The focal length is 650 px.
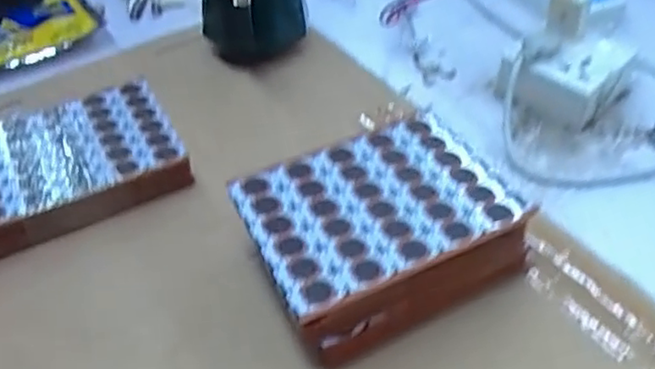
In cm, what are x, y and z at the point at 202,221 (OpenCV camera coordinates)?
(-9.0, 2.6, 48.1)

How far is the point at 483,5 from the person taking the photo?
26.61 inches

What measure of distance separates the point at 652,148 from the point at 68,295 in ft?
1.481

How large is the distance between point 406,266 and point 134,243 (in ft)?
0.677

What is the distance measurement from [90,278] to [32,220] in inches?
2.29

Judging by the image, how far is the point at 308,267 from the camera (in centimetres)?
36.2

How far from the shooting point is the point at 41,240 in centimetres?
45.9

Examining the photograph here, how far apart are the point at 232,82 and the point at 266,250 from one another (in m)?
0.279

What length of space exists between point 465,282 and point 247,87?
0.307 meters

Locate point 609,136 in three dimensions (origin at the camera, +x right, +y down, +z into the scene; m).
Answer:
(0.236, -0.040, 0.529)

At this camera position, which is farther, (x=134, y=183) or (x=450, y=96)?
(x=450, y=96)

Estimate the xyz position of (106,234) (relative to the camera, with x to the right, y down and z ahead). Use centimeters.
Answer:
(-15.5, 3.5, 47.0)

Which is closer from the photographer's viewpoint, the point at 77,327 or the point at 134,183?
the point at 77,327

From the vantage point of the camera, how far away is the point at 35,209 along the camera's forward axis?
457 mm

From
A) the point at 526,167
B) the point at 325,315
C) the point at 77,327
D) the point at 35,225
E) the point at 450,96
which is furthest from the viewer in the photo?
the point at 450,96

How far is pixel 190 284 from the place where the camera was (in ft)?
1.430

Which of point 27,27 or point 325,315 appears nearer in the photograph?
point 325,315

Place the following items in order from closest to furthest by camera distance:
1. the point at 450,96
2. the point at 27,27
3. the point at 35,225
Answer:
1. the point at 35,225
2. the point at 450,96
3. the point at 27,27

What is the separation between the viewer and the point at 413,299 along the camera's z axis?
1.253ft

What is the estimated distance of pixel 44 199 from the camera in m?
0.462

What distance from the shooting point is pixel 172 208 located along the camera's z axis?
490 mm

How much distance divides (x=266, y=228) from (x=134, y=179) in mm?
133

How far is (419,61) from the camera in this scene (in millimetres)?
616
